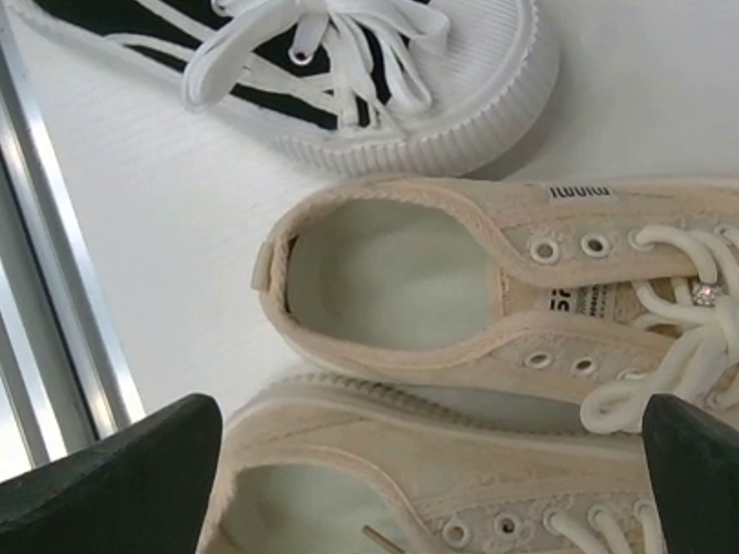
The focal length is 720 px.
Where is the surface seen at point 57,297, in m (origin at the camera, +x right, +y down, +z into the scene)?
(-0.143, 0.010, 0.344)

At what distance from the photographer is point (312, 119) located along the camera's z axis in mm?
269

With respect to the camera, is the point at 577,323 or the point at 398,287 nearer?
the point at 577,323

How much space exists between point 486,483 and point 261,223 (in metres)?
0.157

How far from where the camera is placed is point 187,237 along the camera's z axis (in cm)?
32.8

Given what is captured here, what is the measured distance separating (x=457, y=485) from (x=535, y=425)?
0.150 feet

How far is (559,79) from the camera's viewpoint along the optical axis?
0.292m

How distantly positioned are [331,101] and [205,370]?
0.435 ft

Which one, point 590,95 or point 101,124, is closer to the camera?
point 590,95

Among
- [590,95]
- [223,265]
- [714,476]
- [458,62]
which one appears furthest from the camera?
[223,265]

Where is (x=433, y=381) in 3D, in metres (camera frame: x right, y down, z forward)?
(0.020, 0.033, 0.225)

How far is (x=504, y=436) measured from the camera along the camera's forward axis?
240mm

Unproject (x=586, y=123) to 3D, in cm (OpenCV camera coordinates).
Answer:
(8.8, -6.3, 28.7)

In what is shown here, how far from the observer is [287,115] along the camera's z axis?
272mm

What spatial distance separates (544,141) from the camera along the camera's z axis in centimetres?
29.1

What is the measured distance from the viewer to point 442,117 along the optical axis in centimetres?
25.6

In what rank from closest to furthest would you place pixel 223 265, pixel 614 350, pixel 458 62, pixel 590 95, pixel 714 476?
pixel 714 476 < pixel 614 350 < pixel 458 62 < pixel 590 95 < pixel 223 265

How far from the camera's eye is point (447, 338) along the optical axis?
0.247 m

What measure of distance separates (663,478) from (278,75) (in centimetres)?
19.5

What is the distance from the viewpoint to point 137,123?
0.338 metres

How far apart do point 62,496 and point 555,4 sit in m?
0.270

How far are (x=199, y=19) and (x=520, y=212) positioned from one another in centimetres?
13.2

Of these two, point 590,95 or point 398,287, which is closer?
point 398,287
